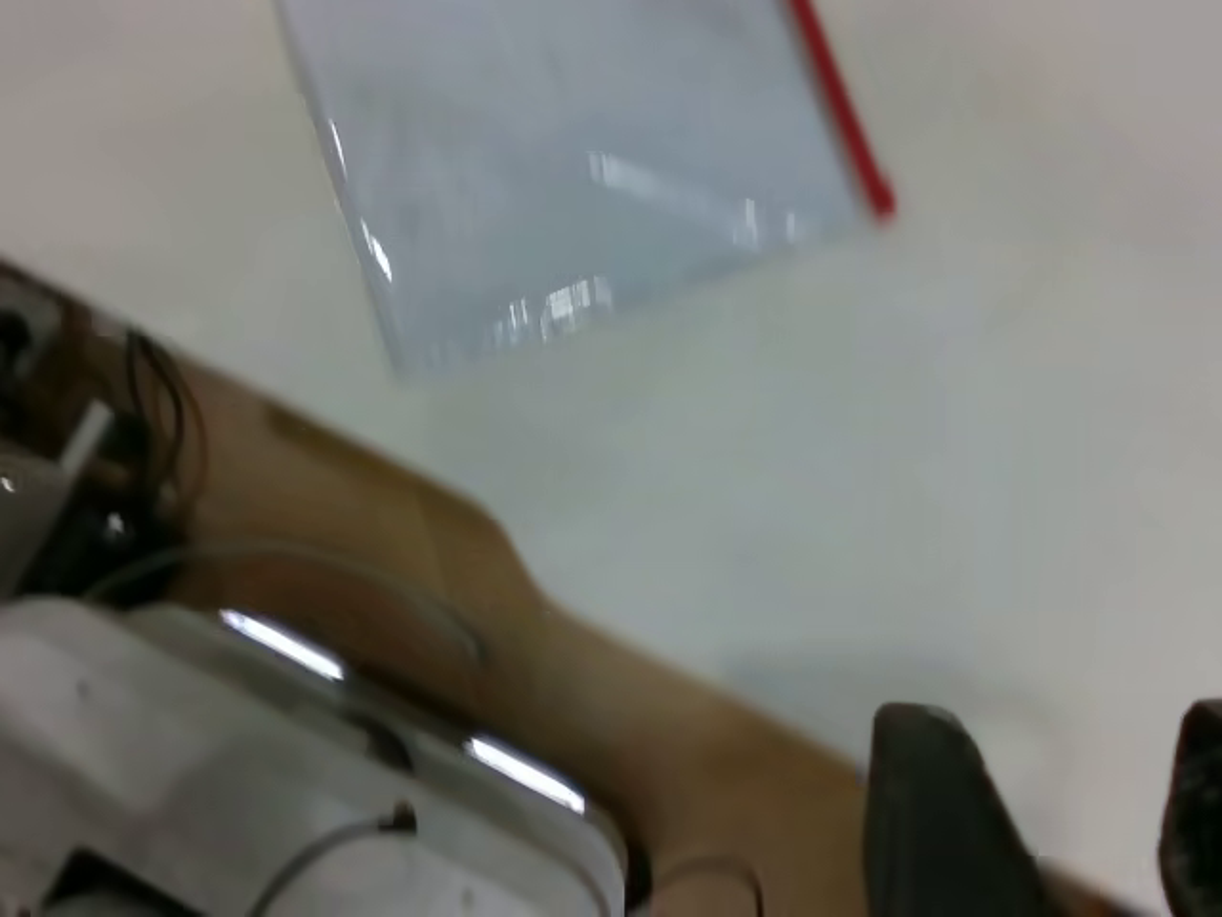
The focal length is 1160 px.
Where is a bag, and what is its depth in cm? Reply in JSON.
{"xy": [556, 172], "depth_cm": 53.4}
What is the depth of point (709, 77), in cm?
53.2
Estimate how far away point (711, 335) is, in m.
0.521
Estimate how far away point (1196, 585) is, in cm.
48.9
